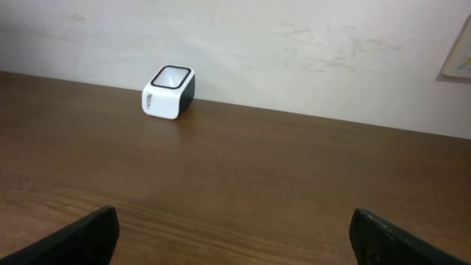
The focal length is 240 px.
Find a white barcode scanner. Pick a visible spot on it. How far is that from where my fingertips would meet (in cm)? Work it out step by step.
Where the fingertips would meet: at (232, 219), depth ~ 9.5 cm
White barcode scanner: at (169, 90), depth ~ 51.7 cm
Ahead = object depth - fingertip depth = 51.7 - 9.5 = 42.2 cm
Right of the fingertips ~ -13.8 cm
Down from the fingertips ~ -12.3 cm
Straight-line distance = sqrt(ahead**2 + right**2 + down**2) = sqrt(42.2**2 + (-13.8)**2 + (-12.3)**2) = 46.1 cm
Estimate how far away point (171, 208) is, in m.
0.318
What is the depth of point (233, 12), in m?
0.542
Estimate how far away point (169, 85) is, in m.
0.537
